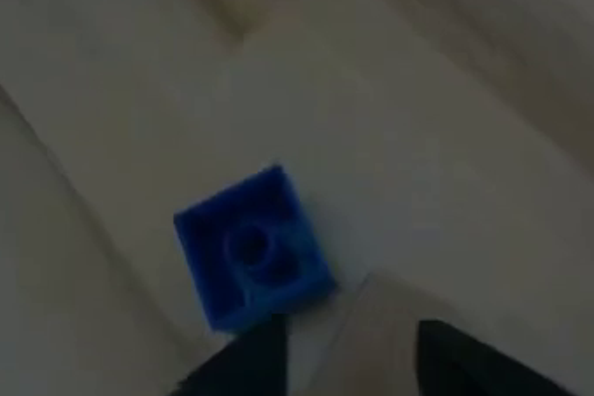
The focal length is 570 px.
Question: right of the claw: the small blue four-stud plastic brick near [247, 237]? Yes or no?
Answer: no

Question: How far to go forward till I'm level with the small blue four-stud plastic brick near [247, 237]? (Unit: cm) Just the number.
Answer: 4.1

